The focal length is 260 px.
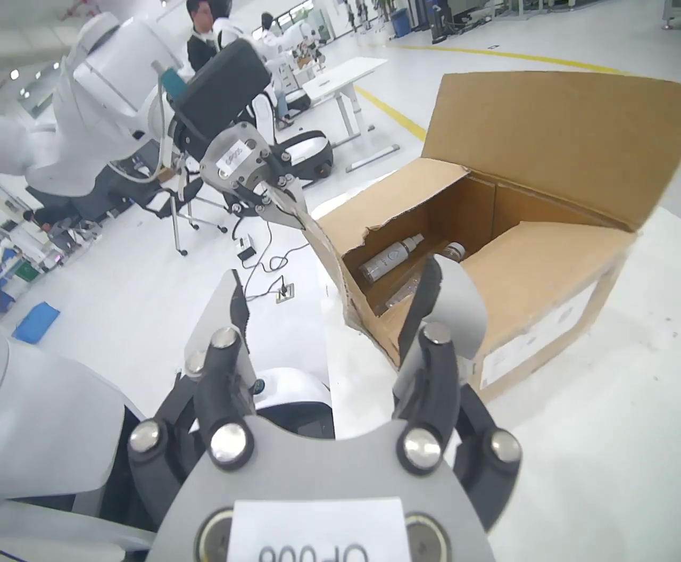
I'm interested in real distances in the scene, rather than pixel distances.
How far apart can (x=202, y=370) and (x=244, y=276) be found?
1767 millimetres

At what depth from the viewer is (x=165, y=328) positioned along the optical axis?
1745mm

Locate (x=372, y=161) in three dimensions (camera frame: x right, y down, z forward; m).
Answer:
(0.352, -0.933, 2.151)

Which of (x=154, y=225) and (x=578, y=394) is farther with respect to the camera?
(x=154, y=225)

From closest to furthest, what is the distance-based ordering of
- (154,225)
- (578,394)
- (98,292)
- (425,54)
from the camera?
1. (578,394)
2. (98,292)
3. (154,225)
4. (425,54)

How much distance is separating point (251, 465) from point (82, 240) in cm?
556.7

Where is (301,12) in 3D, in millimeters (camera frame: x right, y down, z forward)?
(-562, -5253, 4862)

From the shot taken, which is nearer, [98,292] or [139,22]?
[139,22]

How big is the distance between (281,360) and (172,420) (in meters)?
1.199

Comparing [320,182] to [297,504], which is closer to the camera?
[297,504]

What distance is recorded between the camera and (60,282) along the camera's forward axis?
10.404ft

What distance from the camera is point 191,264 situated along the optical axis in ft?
7.126

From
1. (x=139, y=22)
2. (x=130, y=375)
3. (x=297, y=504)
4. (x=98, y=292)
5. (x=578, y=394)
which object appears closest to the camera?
(x=297, y=504)

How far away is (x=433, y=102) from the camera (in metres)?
2.454

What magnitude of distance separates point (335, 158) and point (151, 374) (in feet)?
7.428

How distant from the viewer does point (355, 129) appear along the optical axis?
9.003 ft

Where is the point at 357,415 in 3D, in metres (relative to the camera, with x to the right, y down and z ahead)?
(0.037, 0.201, 0.352)

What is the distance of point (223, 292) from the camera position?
108mm

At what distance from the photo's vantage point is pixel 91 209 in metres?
3.992

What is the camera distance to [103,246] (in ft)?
11.336

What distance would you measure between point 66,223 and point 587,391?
19.094ft

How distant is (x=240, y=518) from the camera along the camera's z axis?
46 millimetres

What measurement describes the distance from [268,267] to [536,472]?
1612mm
